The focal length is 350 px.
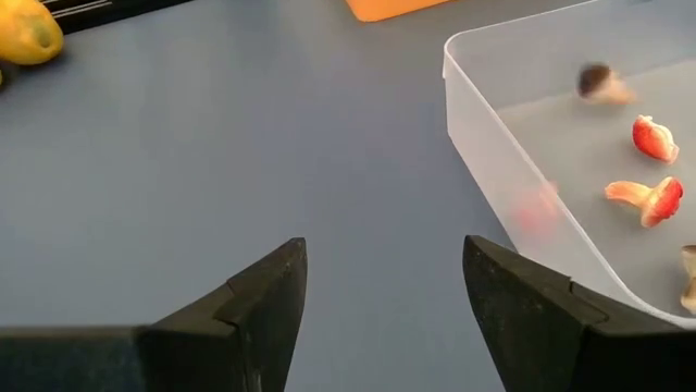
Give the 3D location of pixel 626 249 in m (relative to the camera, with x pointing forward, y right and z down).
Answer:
(0.193, 0.154, 0.029)

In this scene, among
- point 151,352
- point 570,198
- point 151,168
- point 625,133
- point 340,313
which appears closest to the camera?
point 151,352

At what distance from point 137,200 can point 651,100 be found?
1.258 feet

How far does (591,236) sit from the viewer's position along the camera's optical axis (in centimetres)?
19.9

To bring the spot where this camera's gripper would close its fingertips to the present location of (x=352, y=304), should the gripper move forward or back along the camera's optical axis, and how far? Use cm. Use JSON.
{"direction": "forward", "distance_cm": 8.6}

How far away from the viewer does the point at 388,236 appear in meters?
0.217

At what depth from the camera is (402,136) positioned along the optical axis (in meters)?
0.264

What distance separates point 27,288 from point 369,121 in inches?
10.17

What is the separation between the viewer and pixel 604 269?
12.6 centimetres

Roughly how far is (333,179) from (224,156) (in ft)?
0.302

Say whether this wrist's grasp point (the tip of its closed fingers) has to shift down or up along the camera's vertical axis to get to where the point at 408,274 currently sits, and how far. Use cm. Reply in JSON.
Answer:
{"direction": "down", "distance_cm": 2.6}

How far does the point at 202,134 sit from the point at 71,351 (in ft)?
0.923

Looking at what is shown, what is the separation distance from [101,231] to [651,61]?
16.75 inches

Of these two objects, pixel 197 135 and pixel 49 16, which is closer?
pixel 197 135

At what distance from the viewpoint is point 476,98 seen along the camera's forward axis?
0.187 m

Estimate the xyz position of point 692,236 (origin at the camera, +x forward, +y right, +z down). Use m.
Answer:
(0.192, 0.189, 0.022)

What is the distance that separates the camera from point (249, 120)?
0.968 feet

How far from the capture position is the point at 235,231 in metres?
0.232

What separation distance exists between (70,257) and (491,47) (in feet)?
1.021

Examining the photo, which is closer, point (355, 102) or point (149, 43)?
point (355, 102)

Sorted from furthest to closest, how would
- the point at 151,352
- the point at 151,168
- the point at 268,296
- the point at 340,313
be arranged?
the point at 151,168
the point at 340,313
the point at 268,296
the point at 151,352

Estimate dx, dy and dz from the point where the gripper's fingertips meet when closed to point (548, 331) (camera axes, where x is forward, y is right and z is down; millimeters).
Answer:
(-42, 28, 7)

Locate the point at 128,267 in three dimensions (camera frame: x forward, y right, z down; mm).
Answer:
(226, -142, 46)

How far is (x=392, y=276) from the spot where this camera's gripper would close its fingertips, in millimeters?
97

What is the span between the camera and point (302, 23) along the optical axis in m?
0.377

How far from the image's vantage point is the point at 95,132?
1.019 ft
